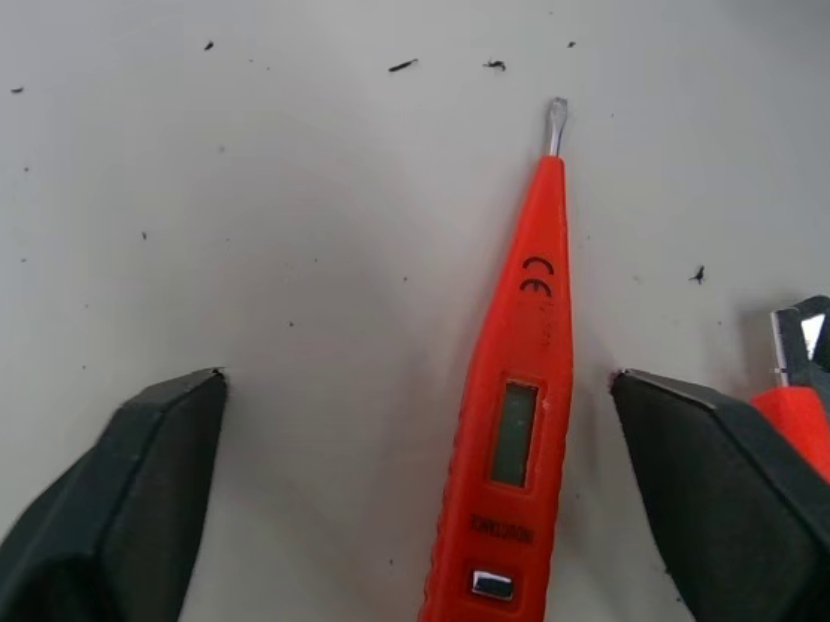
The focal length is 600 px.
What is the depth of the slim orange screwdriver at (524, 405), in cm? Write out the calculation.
Physical size ≈ 1.7 cm
Endpoints: (464, 394), (568, 413)
Size in pixels = √((568 − 464)² + (413 − 394)²) = 106 px
Distance = focal length × physical size ÷ size in pixels = 600 × 1.7 ÷ 106 = 9.6 cm
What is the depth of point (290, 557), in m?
0.09
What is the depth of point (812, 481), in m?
0.06
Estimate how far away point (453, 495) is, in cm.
9.1
